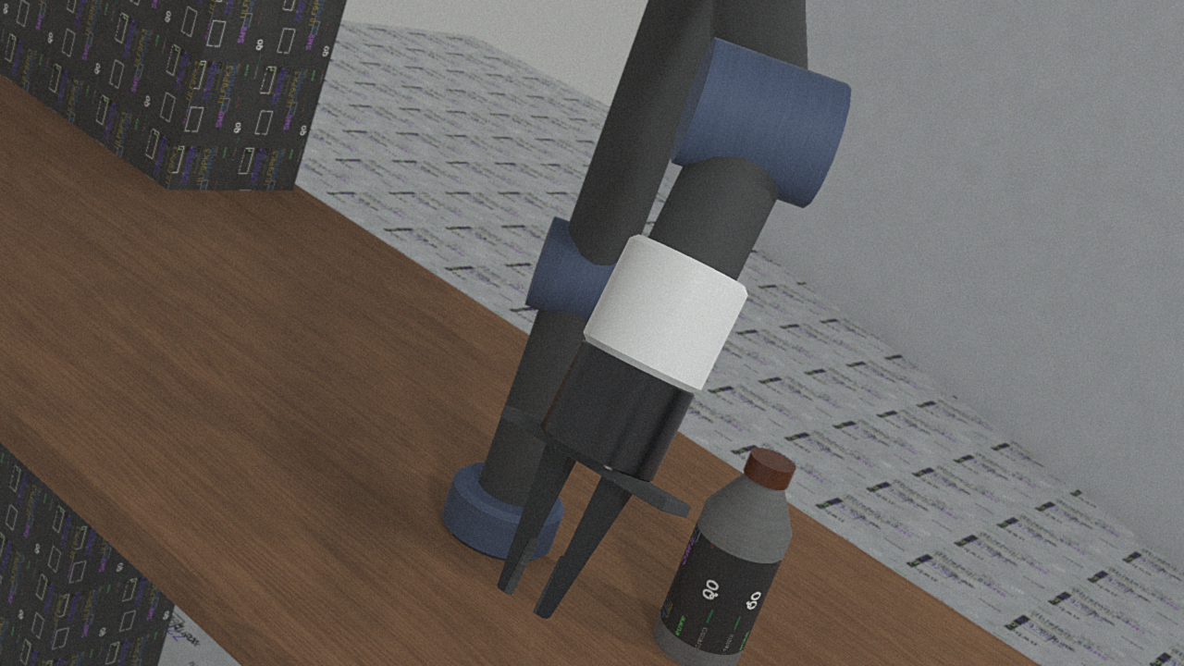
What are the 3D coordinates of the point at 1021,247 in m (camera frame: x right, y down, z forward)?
(1.172, -0.233, 4.220)

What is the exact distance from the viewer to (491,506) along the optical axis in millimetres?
1011

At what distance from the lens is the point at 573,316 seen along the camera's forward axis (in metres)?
0.98

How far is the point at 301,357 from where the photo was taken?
1.21m

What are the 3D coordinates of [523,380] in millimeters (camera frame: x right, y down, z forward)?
(-45, 31, 1001)

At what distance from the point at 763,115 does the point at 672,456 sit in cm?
63.4

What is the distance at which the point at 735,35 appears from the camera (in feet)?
2.35

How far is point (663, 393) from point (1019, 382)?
3.67 meters

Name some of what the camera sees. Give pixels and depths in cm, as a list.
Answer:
- bottle [728,565]: 95.3 cm

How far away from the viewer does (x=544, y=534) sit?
1025 millimetres

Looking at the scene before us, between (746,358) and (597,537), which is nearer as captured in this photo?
(597,537)

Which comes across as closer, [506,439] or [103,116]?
[506,439]

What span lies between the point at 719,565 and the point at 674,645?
64 mm

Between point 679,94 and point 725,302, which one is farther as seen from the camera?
point 679,94

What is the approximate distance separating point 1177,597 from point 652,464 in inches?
124.57

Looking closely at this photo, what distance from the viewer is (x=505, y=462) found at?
3.331 feet

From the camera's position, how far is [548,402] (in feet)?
3.27

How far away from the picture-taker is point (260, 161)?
1529 millimetres
